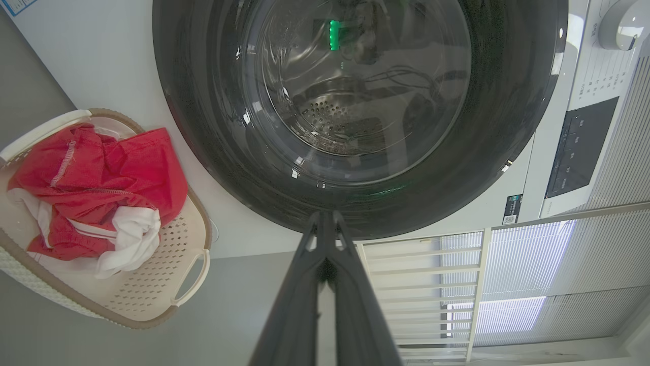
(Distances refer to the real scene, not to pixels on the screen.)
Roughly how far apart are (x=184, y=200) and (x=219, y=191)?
0.211 feet

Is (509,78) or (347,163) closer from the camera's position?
(509,78)

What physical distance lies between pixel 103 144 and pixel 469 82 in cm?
54.0

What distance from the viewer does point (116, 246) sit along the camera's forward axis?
1.231 ft

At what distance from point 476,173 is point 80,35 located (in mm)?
612

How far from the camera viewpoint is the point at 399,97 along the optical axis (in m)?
0.357

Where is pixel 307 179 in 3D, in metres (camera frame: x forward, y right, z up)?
(0.429, -0.034, 0.030)

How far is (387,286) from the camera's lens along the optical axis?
6.606 ft

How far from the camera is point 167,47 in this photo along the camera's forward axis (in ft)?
0.983

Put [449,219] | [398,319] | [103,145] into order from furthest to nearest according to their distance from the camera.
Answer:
[398,319], [449,219], [103,145]

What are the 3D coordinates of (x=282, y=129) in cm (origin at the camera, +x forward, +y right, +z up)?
(41.4, -7.5, 11.2)

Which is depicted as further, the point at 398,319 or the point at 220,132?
the point at 398,319

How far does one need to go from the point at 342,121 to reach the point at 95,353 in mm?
570

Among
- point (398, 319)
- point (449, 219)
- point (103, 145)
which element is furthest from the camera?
point (398, 319)

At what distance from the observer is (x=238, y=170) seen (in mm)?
394

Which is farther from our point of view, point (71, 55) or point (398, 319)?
point (398, 319)

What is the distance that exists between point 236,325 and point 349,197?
61.5 centimetres

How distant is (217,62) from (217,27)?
0.134 ft

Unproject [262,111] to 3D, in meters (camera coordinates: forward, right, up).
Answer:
(0.394, -0.105, 0.136)

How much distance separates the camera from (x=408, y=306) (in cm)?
208.7

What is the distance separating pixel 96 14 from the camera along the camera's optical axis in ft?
1.034

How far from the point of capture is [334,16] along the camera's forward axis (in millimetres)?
318

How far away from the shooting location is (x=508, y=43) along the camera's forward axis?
266mm
